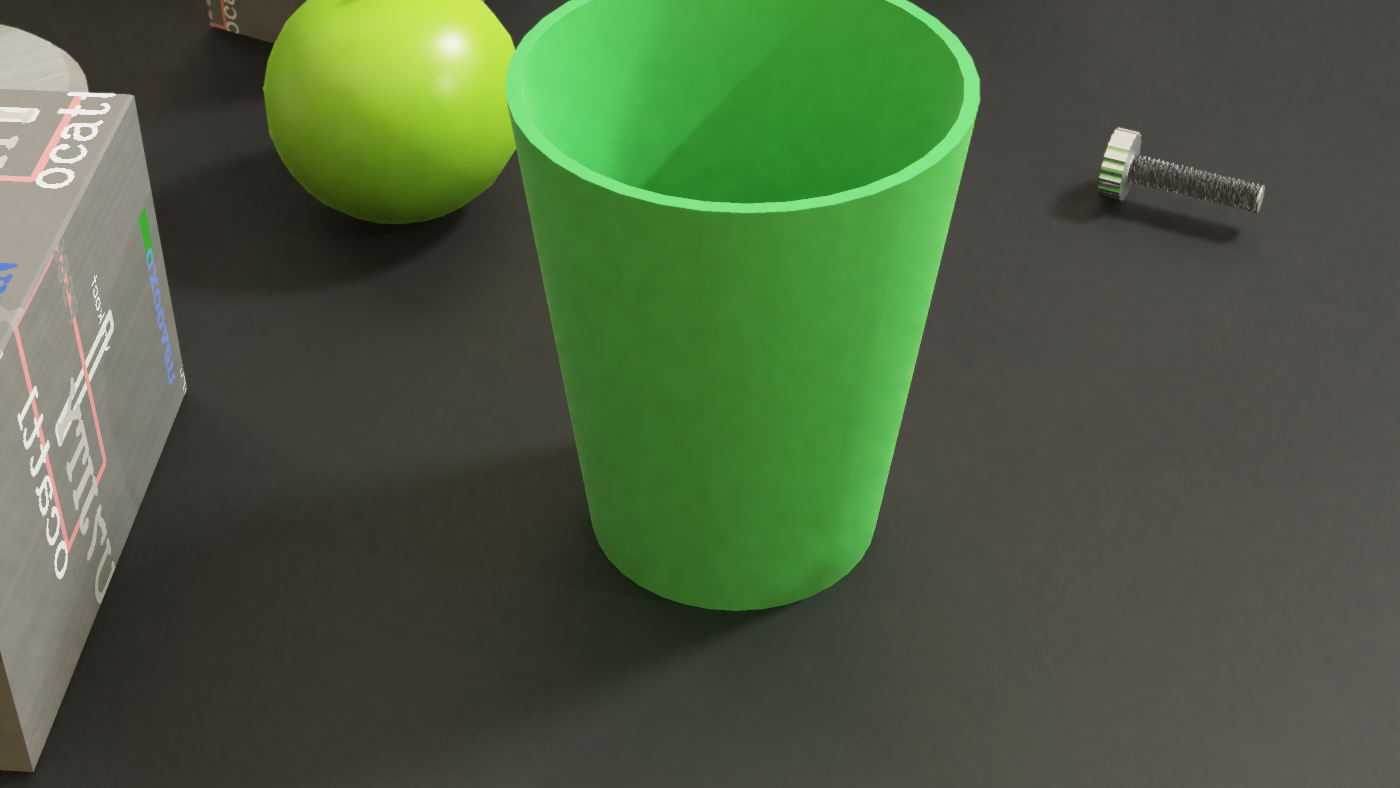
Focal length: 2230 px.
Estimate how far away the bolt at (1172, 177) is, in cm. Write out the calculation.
Physical span ≈ 4.2 cm
Endpoints: (1103, 160), (1261, 200)
Apparent span = √((1261 − 1103)² + (200 − 160)²) = 163 px
Depth = focal length × physical span / apparent span = 2230 × 4.2 / 163 = 57.5 cm
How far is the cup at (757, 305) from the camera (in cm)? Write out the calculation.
Physical span ≈ 7.6 cm
Endpoints: (548, 305), (929, 305)
Apparent span = 929 − 548 = 381 px
Depth = focal length × physical span / apparent span = 2230 × 7.6 / 381 = 44.5 cm
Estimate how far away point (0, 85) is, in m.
0.577
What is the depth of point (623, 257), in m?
0.413
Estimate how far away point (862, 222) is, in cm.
40.5
